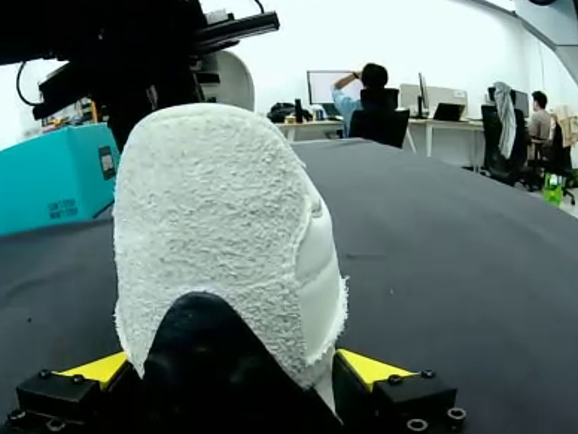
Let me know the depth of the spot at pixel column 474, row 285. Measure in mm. 190 millimetres
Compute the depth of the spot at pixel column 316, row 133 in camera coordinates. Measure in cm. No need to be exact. 278 centimetres
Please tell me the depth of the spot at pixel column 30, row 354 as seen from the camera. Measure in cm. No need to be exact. 13 centimetres
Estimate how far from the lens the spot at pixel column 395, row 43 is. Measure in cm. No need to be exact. 302 centimetres
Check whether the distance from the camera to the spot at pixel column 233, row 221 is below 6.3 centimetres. No
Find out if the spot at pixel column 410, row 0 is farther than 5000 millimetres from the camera No
